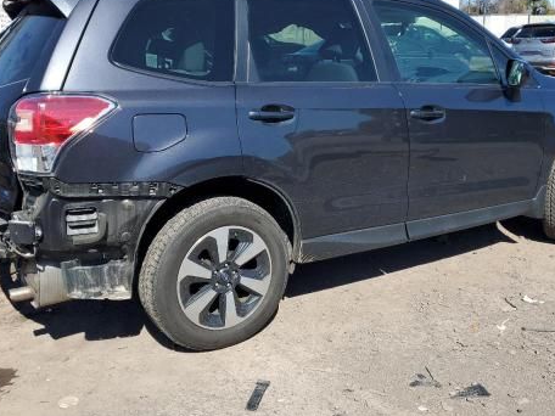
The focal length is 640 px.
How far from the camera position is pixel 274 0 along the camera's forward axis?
11.2 ft

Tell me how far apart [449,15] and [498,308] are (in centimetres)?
189

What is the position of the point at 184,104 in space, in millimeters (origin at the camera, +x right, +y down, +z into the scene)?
(-444, -497, 3006)

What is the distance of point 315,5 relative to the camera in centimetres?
358

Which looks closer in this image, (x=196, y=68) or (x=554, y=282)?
(x=196, y=68)

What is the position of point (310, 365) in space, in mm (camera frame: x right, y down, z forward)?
(169, 793, 3248)

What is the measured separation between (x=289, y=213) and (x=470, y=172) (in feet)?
4.40

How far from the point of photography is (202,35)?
10.5 feet

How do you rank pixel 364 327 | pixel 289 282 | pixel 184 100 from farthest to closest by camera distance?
pixel 289 282 → pixel 364 327 → pixel 184 100

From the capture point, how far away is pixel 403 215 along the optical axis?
383cm

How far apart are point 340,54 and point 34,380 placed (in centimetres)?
236

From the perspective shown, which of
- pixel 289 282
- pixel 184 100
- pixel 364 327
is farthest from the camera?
pixel 289 282

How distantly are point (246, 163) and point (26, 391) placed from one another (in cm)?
151

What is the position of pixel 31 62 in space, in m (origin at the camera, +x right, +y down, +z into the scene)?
(-1.20, -0.71, 3.06)

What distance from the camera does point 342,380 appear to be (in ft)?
10.2

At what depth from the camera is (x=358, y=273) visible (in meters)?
4.43

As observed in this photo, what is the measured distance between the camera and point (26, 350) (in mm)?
3441

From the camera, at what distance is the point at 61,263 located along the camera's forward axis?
116 inches

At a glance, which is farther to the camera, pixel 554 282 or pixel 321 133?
pixel 554 282

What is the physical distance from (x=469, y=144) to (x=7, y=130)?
105 inches

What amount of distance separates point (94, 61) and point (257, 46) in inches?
34.3

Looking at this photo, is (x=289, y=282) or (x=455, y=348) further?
(x=289, y=282)

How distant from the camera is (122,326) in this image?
3.69 metres
